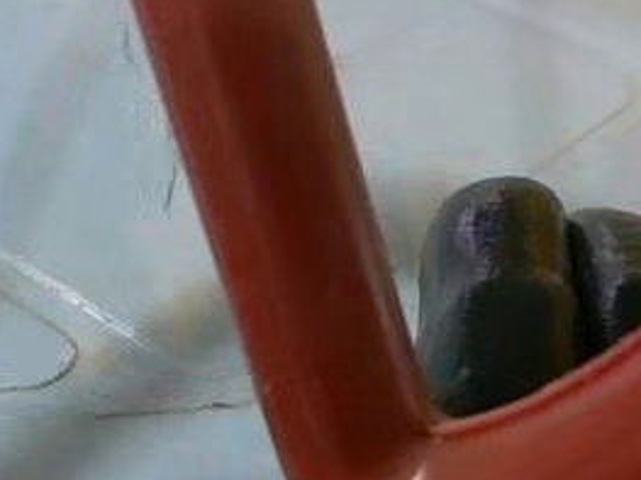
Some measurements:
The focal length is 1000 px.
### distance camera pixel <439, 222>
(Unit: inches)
3.7 inches.

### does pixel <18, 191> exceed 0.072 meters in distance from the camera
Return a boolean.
True

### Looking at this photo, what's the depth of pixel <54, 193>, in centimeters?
15.5 centimeters.

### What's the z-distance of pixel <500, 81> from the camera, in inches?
7.2 inches.

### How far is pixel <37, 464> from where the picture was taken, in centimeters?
11.3 centimeters.

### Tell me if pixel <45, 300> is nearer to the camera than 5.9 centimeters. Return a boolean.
False

